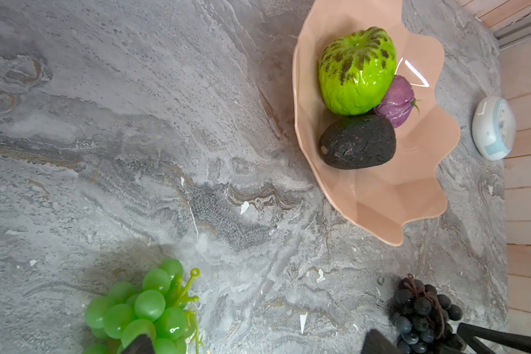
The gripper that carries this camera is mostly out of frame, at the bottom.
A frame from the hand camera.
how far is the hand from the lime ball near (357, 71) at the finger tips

Approximately 23.1 centimeters.

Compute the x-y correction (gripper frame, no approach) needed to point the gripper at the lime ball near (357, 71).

Right by 9.4 centimeters, then up by 7.5 centimeters.

